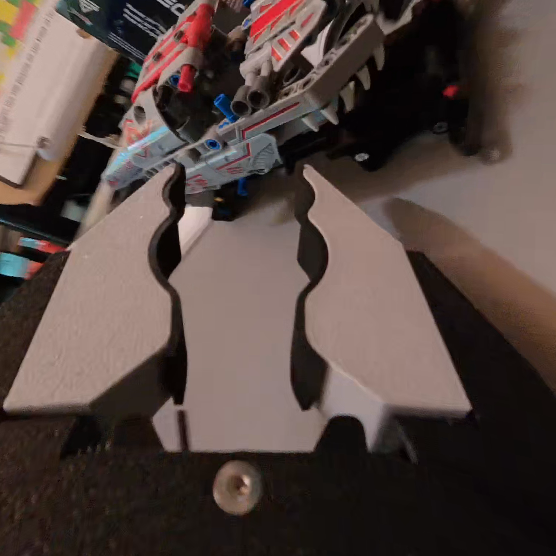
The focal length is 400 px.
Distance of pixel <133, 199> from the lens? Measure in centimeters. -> About 11 cm from the camera.
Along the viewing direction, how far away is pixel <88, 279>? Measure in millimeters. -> It's 84 mm away.
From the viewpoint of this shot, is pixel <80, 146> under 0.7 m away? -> nope
